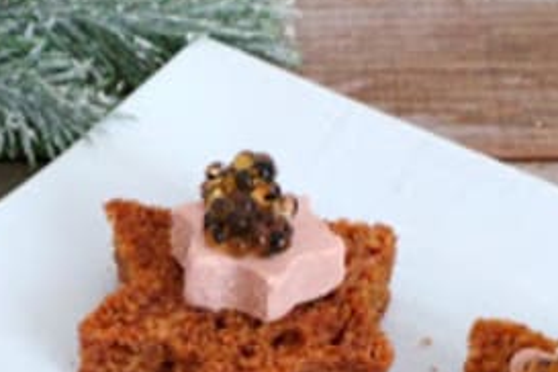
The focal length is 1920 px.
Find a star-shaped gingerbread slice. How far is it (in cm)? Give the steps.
Position in the image: (234, 344)
Opposite edges: (82, 328), (389, 352)
Size in the image = √((389 − 82)² + (352 − 328)²) = 308 px
Real size ≈ 6.0 cm
Depth = focal length × real size / size in the image = 1920 × 6.0 / 308 = 37.4 cm
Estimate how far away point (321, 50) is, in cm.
49.6
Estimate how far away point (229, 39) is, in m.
0.472
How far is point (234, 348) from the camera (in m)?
0.370
